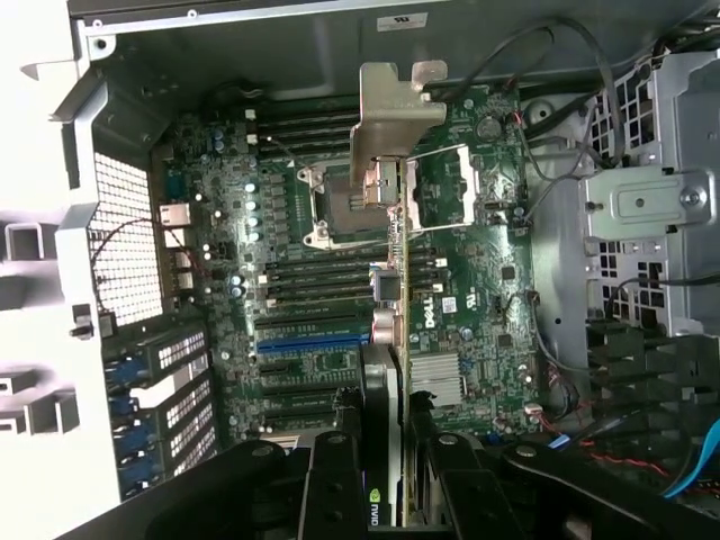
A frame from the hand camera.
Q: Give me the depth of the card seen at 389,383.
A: 13.9 cm.
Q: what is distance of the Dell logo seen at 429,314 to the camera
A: 38.2 cm.
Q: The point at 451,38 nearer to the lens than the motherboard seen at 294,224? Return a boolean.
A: True
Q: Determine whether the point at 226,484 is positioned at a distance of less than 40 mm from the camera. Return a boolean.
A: False
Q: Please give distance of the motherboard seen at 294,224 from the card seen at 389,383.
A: 26.0 cm.
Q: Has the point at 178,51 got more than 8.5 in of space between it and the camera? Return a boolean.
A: True
